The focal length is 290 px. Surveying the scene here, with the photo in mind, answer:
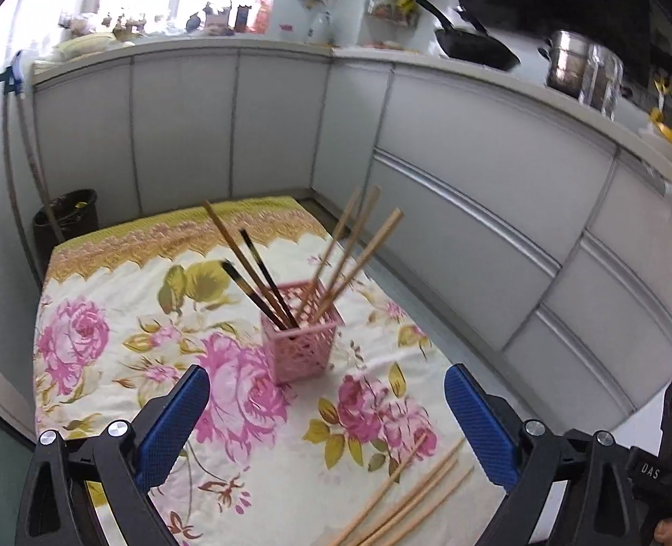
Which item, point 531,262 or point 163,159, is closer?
point 531,262

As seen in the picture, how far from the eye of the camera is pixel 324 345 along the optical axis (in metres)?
0.311

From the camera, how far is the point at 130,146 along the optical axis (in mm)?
792

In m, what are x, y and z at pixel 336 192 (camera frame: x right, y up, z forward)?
(0.002, 0.355, 1.245)

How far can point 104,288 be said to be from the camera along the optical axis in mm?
371

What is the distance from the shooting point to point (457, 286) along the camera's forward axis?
0.830m

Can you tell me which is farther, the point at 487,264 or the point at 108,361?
the point at 487,264

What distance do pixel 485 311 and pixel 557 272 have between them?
0.258m

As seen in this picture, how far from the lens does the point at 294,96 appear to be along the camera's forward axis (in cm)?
104.8

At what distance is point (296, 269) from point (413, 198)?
1.815ft

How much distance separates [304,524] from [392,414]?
170 millimetres

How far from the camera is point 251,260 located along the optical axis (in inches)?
19.93

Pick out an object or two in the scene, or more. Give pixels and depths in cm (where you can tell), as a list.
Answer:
- floral tablecloth [94,338]: 30.3 cm
- mop handle [8,135]
- black bin [66,214]
- pink perforated holder [301,342]: 29.2 cm

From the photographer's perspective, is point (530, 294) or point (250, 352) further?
point (530, 294)

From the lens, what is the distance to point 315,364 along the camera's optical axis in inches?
13.01

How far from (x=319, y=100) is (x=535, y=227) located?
1.012 metres

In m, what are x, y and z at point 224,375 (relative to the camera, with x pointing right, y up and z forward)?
(-0.138, -0.126, 0.324)

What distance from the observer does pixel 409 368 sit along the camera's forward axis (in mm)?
377
